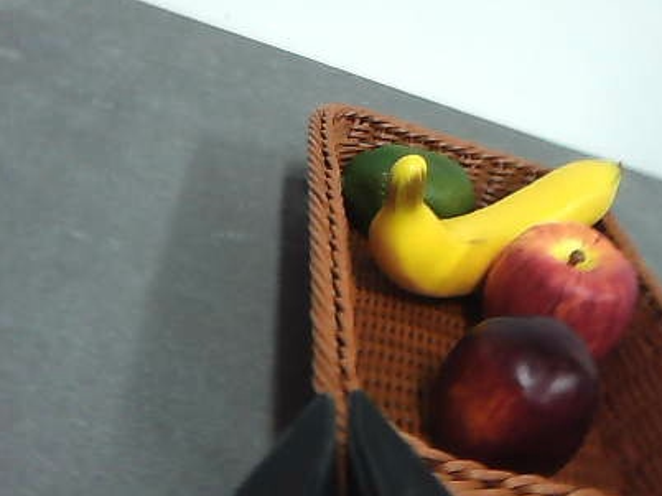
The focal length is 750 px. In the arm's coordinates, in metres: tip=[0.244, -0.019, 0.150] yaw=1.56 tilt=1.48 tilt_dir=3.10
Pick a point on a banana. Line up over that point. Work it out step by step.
Banana: at (470, 236)
Going straight down, the gripper lands: below the image
Offset right in the image: about 0.092 m
Offset up in the image: about 0.248 m
Image right, in the arm's axes = (cos(yaw), sin(yaw)) = (cos(1.56), sin(1.56)) = (0.011, 1.000)
Image up, in the arm's axes = (-sin(yaw), cos(yaw)) = (-1.000, 0.011)
Move = offset right * image right + offset up * image up = 0.092 * (0.011, 1.000) + 0.248 * (-1.000, 0.011) = (-0.247, 0.095) m
Goal = tip + move = (0.244, -0.019) + (-0.247, 0.095) = (-0.003, 0.076) m
Distance to move = sqrt((-0.247)^2 + 0.095^2) = 0.265 m
Lined up already (within 0.02 m)? 0.265 >= 0.02, so no
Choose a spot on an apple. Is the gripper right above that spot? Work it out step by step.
Apple: at (564, 289)
Going straight down, the gripper lands: below the image
Offset right in the image: about 0.125 m
Offset up in the image: about 0.196 m
Image right, in the arm's axes = (cos(yaw), sin(yaw)) = (cos(1.56), sin(1.56)) = (0.011, 1.000)
Image up, in the arm's axes = (-sin(yaw), cos(yaw)) = (-1.000, 0.011)
Move = offset right * image right + offset up * image up = 0.125 * (0.011, 1.000) + 0.196 * (-1.000, 0.011) = (-0.195, 0.127) m
Goal = tip + move = (0.244, -0.019) + (-0.195, 0.127) = (0.049, 0.108) m
Distance to move = sqrt((-0.195)^2 + 0.127^2) = 0.233 m
Lined up (within 0.02 m)? 0.233 >= 0.02, so no
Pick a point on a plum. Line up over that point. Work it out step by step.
Plum: at (514, 394)
Going straight down, the gripper lands: below the image
Offset right in the image: about 0.092 m
Offset up in the image: about 0.126 m
Image right, in the arm's axes = (cos(yaw), sin(yaw)) = (cos(1.56), sin(1.56)) = (0.011, 1.000)
Image up, in the arm's axes = (-sin(yaw), cos(yaw)) = (-1.000, 0.011)
Move = offset right * image right + offset up * image up = 0.092 * (0.011, 1.000) + 0.126 * (-1.000, 0.011) = (-0.125, 0.093) m
Goal = tip + move = (0.244, -0.019) + (-0.125, 0.093) = (0.119, 0.074) m
Distance to move = sqrt((-0.125)^2 + 0.093^2) = 0.156 m
Lined up already (within 0.02 m)? 0.156 >= 0.02, so no
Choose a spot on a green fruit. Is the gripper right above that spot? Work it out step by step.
Green fruit: at (371, 183)
Going straight down, the gripper lands: below the image
Offset right in the image: about 0.040 m
Offset up in the image: about 0.285 m
Image right, in the arm's axes = (cos(yaw), sin(yaw)) = (cos(1.56), sin(1.56)) = (0.011, 1.000)
Image up, in the arm's axes = (-sin(yaw), cos(yaw)) = (-1.000, 0.011)
Move = offset right * image right + offset up * image up = 0.040 * (0.011, 1.000) + 0.285 * (-1.000, 0.011) = (-0.285, 0.043) m
Goal = tip + move = (0.244, -0.019) + (-0.285, 0.043) = (-0.041, 0.024) m
Distance to move = sqrt((-0.285)^2 + 0.043^2) = 0.288 m
Lined up (within 0.02 m)? 0.288 >= 0.02, so no
